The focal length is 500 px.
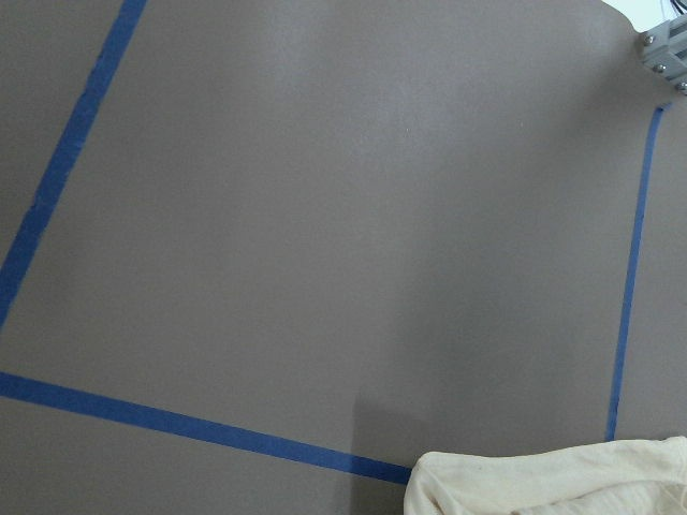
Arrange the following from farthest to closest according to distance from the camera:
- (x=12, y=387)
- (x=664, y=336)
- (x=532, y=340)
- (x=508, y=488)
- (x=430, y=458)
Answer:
(x=664, y=336), (x=532, y=340), (x=508, y=488), (x=430, y=458), (x=12, y=387)

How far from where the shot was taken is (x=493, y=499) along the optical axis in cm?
30.6

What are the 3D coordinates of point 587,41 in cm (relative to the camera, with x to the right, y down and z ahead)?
(20.0, -18.0, 40.9)

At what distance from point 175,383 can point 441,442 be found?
0.543 ft

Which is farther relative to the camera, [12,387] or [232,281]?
[232,281]

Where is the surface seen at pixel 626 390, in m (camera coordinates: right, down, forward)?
(0.218, 0.100, 0.385)

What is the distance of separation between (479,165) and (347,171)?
10.3cm

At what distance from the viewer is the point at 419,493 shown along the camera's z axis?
0.285 metres

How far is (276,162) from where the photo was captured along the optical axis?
0.284 meters

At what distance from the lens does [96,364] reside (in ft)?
0.773

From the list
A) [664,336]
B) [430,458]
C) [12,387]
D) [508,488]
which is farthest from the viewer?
[664,336]

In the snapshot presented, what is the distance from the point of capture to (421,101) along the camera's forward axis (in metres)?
0.332

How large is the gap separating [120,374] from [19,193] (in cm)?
9.6

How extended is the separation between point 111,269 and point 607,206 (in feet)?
1.189

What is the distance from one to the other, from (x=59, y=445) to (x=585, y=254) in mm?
363

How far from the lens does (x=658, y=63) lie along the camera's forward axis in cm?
42.7

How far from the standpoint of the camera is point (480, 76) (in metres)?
0.356

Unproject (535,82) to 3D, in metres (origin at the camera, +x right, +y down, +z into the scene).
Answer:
(0.145, -0.136, 0.379)

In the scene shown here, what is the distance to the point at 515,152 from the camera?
364mm

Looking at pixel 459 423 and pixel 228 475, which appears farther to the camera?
pixel 459 423

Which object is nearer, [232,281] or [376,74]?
[232,281]

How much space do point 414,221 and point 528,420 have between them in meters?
0.158

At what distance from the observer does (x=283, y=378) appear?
273mm
